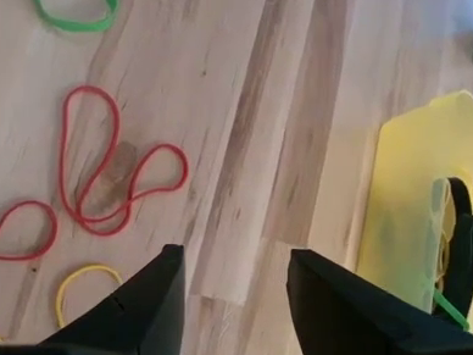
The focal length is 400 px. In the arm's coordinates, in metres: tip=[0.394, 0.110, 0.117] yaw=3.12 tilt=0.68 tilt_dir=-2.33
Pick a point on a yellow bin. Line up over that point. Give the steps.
Yellow bin: at (446, 140)
Going straight down, the gripper lands at: (115, 248)
Offset right in the image ≈ 0.240 m
Offset up in the image ≈ 0.082 m
Image right, in the arm's axes = (cos(yaw), sin(yaw)) = (cos(3.12), sin(3.12)) = (-1.000, 0.022)
Image up, in the arm's axes = (-sin(yaw), cos(yaw)) = (-0.022, -1.000)
Move = offset right * image right + offset up * image up = 0.240 * (-1.000, 0.022) + 0.082 * (-0.022, -1.000) = (-0.242, -0.077) m
Target = tip + move = (0.394, 0.110) + (-0.242, -0.077) = (0.152, 0.033) m
Distance to move = sqrt((-0.242)^2 + (-0.077)^2) = 0.254 m
Lined up before the move (within 0.02 m)? 0.254 >= 0.02, so no
